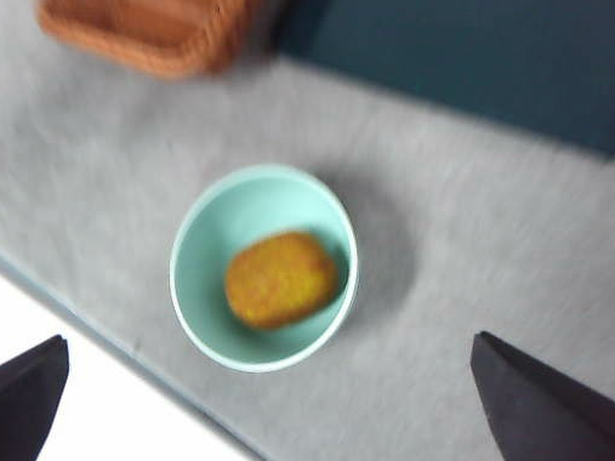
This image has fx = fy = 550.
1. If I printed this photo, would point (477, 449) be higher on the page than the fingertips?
no
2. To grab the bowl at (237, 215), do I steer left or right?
left
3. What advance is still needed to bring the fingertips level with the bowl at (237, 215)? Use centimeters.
23cm
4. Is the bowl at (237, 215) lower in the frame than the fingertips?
no
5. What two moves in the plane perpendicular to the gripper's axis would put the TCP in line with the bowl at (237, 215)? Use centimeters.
2cm to the left, then 6cm down
